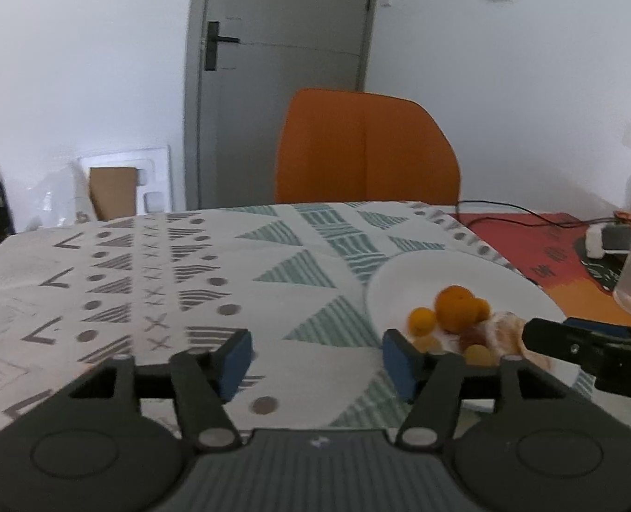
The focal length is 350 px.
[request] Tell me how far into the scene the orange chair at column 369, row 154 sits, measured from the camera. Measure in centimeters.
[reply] Somewhere near 79.0 cm.
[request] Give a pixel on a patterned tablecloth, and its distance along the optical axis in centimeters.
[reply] column 174, row 270, 33.3 cm
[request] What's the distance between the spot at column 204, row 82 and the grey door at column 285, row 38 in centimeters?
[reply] Around 42.8 cm, point to point.
